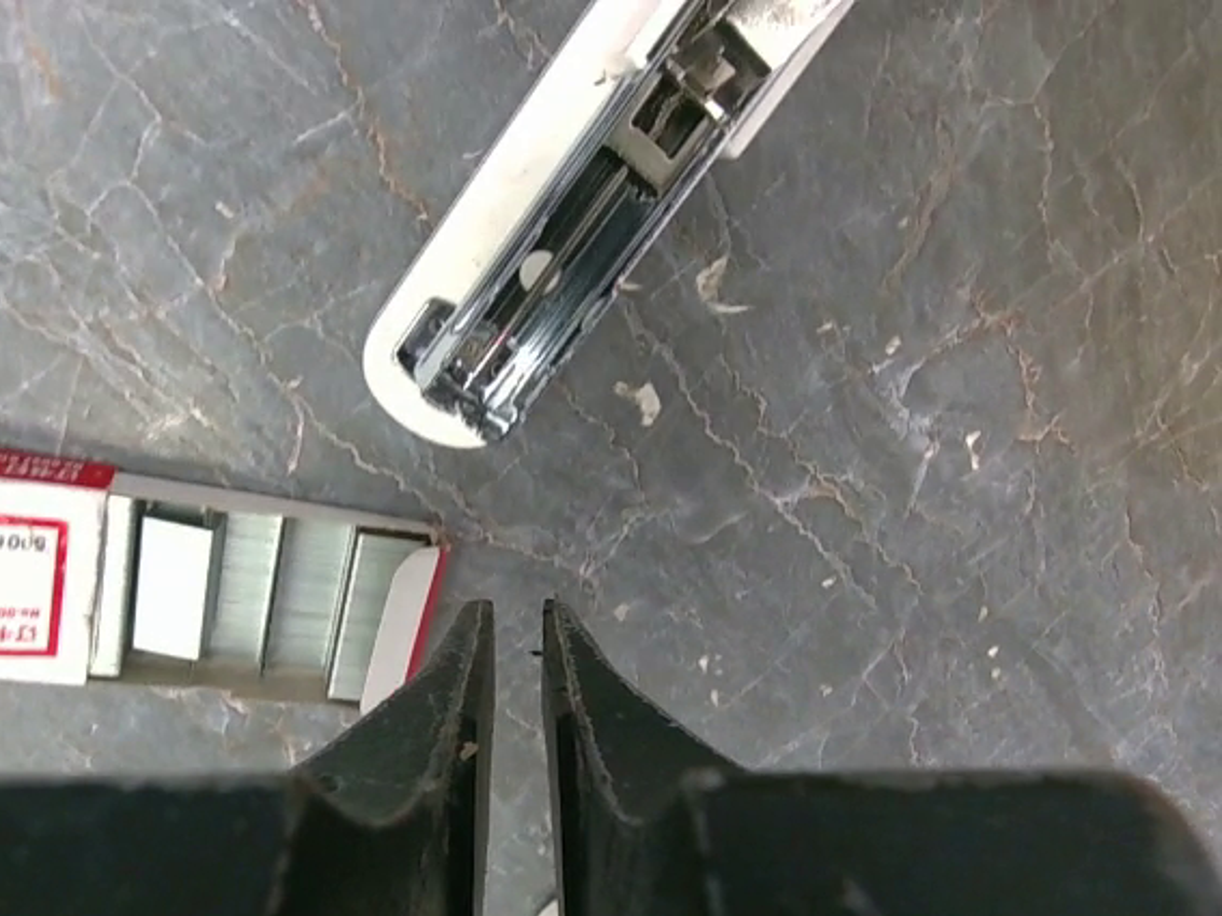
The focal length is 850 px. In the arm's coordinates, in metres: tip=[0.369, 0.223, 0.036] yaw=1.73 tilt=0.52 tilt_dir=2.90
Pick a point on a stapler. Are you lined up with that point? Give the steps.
Stapler: at (658, 87)
Going straight down, the gripper lands at: (492, 566)
Offset right in the picture ≈ 0.020 m
Offset up in the picture ≈ 0.084 m
Picture right, in the arm's axes = (cos(yaw), sin(yaw)) = (cos(1.73), sin(1.73)) = (-0.159, 0.987)
Picture up, in the arm's axes = (-sin(yaw), cos(yaw)) = (-0.987, -0.159)
Move = offset right × picture right + offset up × picture up = 0.020 × (-0.159, 0.987) + 0.084 × (-0.987, -0.159) = (-0.086, 0.006) m
Goal = tip + move = (0.369, 0.223) + (-0.086, 0.006) = (0.283, 0.229) m
Distance to move = √((-0.086)² + 0.006²) = 0.086 m
Lined up (within 0.02 m)? 0.086 ≥ 0.02, so no
